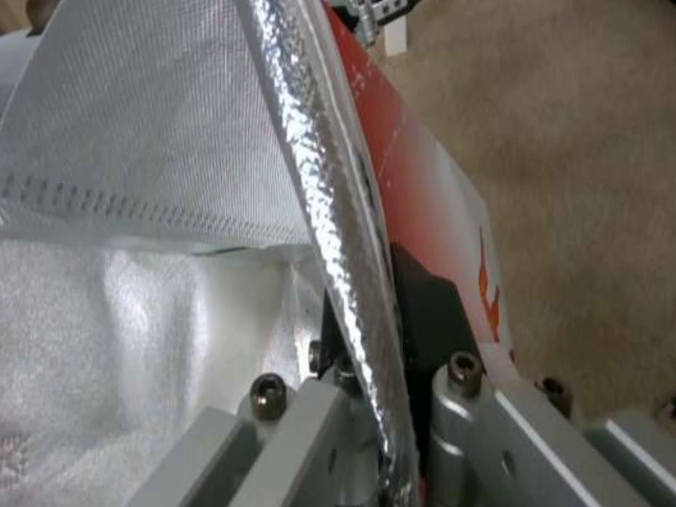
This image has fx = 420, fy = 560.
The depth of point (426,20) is 41.8 in.
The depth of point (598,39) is 34.9 in.
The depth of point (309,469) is 2.9 in.
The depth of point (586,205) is 27.7 in.
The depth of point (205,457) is 3.1 in.
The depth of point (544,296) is 25.2 in.
